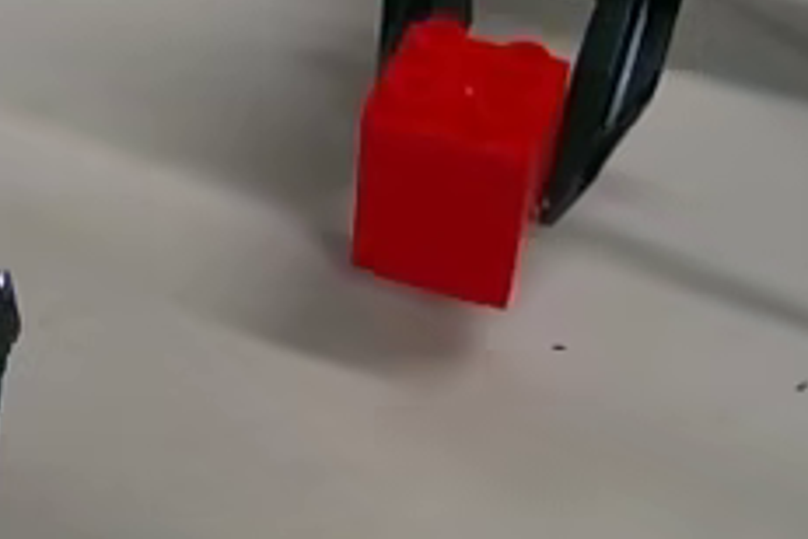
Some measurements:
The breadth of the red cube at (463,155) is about 3.4 centimeters.
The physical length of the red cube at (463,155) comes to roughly 5.0 centimeters.
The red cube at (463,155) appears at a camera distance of 24.7 centimeters.
